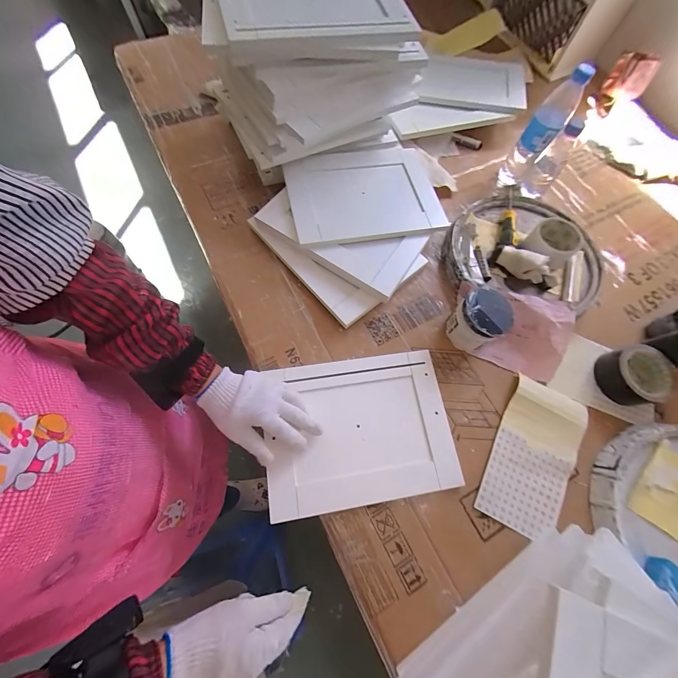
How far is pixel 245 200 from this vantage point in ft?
1.960

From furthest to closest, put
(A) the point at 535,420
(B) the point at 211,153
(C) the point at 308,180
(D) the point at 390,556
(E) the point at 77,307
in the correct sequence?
(B) the point at 211,153 → (C) the point at 308,180 → (A) the point at 535,420 → (D) the point at 390,556 → (E) the point at 77,307

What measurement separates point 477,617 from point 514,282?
20.13 inches

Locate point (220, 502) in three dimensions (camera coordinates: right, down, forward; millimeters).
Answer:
(-269, 370, 673)

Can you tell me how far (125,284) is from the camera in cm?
31.4

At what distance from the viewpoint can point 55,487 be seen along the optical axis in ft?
0.822

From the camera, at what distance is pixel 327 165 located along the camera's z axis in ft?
1.865

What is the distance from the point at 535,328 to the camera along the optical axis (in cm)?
50.2

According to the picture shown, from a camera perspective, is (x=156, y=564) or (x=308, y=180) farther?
(x=308, y=180)

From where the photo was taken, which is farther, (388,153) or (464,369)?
(388,153)

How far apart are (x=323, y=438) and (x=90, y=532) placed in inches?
10.89

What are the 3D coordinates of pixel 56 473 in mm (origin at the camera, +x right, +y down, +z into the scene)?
(-238, 114, 252)

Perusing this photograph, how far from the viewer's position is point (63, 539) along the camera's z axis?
266mm

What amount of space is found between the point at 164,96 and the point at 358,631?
1.567 metres

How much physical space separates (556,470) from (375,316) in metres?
0.372

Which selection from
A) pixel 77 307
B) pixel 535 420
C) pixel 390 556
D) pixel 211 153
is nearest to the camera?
pixel 77 307

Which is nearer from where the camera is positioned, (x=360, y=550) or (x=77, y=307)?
(x=77, y=307)

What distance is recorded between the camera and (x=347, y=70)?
444 millimetres

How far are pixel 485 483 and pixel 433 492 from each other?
3.18 inches

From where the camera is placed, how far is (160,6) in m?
1.054

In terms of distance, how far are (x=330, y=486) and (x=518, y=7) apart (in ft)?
3.866

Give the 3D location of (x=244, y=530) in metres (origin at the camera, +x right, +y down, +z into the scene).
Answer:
(-0.316, 0.643, 0.998)

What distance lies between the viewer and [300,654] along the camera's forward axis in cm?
93.4
